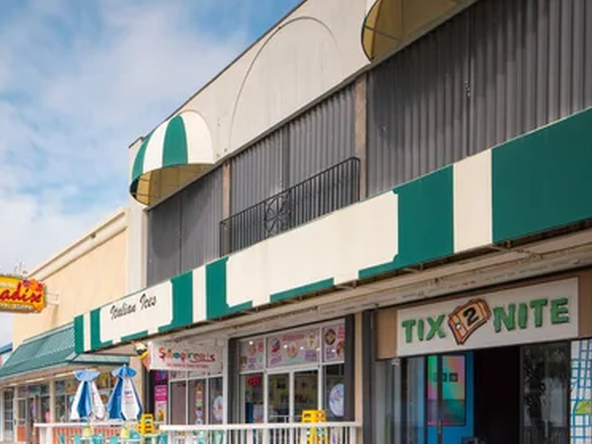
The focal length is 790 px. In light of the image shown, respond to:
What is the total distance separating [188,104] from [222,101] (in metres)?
1.76

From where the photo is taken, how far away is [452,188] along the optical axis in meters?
8.55

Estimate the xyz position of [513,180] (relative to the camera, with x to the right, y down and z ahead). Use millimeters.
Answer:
(2075, -398, 7847)

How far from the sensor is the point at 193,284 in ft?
46.8

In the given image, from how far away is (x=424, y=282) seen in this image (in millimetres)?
10427

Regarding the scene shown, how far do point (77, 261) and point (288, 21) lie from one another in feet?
51.0

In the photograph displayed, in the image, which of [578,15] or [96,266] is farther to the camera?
[96,266]

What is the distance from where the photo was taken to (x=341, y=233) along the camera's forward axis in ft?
34.3

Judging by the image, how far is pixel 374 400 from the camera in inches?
473

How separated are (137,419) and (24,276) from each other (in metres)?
14.6

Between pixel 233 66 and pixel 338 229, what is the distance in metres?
6.55

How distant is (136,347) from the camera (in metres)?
18.2

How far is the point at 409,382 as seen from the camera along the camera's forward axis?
11.8 metres

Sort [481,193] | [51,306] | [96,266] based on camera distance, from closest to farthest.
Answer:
1. [481,193]
2. [96,266]
3. [51,306]

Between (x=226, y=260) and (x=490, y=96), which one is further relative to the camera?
(x=226, y=260)

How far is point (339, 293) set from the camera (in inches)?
448

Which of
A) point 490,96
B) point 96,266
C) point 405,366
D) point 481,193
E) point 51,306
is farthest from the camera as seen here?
point 51,306

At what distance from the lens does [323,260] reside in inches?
424

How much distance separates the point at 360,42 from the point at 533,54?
3.18 meters

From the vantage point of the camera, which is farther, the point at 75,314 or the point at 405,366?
the point at 75,314

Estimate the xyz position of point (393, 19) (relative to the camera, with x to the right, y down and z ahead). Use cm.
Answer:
(135, -281, 1118)

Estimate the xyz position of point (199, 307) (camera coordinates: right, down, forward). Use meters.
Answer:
(-1.70, 1.52, 13.95)

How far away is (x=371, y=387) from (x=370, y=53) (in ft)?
16.2
